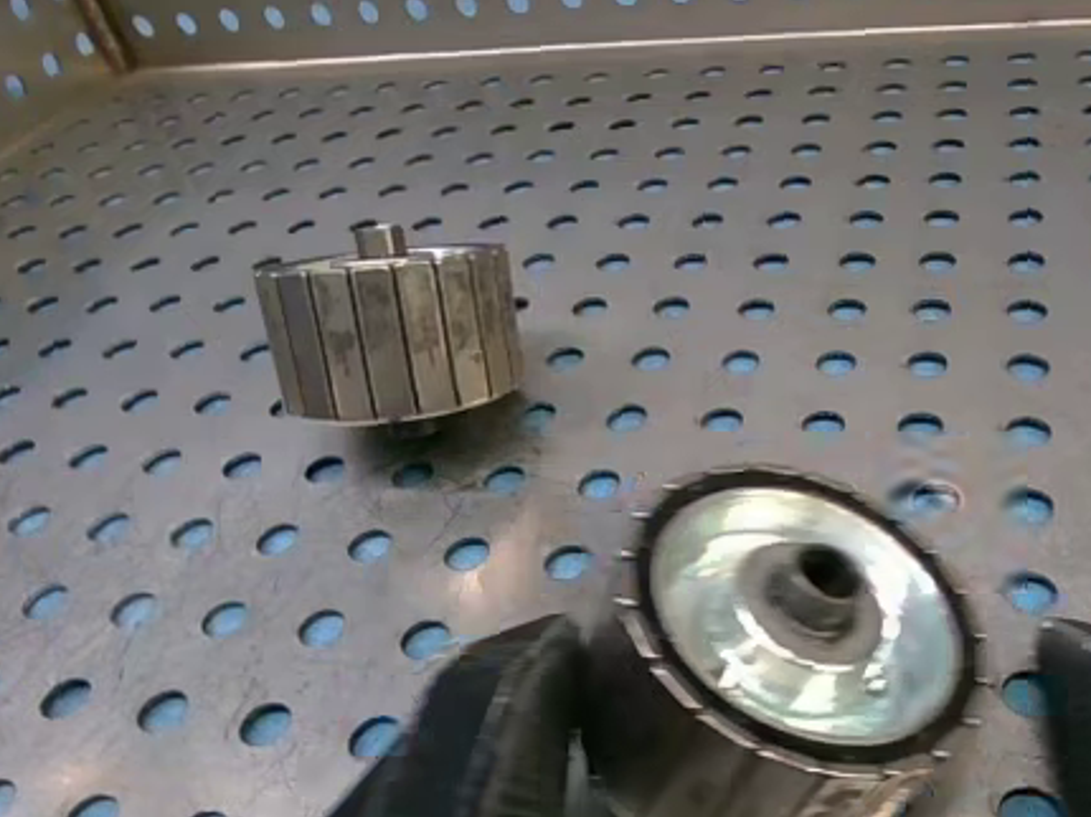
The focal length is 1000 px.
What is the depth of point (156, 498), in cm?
16.0
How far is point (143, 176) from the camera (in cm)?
25.3
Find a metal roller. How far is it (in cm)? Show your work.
Location: (785, 653)
Endpoints: (619, 574), (922, 787)
Span in the image = sqrt((922 - 619)^2 + (787 - 574)^2) = 370 px
Real span ≈ 3.4 cm
Depth = focal length * real span / span in the image = 1000 * 3.4 / 370 = 9.2 cm
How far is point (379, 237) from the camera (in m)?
0.145
